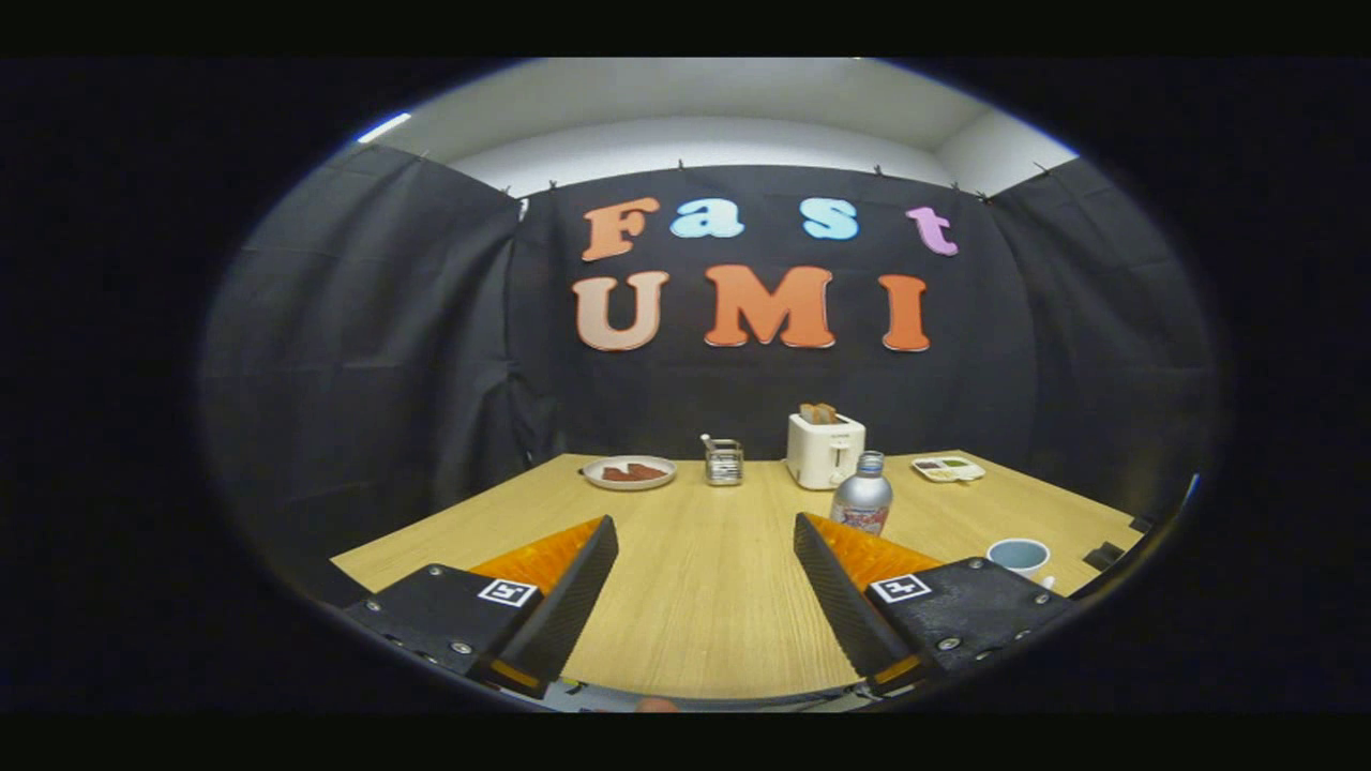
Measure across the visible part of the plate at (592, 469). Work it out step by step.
Real size: about 20.6 cm
Edges: (582, 473), (675, 473)
Size in pixels = 675 - 582 = 93 px
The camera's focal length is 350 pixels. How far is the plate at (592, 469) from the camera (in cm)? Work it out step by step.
Distance = focal length * real size / size in pixels = 350 * 20.6 / 93 = 77.5 cm
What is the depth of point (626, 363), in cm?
104.8
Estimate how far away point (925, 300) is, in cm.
81.5
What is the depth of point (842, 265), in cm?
86.7
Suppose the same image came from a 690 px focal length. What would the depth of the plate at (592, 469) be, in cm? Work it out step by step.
Distance = focal length * real size / size in pixels = 690 * 20.6 / 93 = 152.8 cm
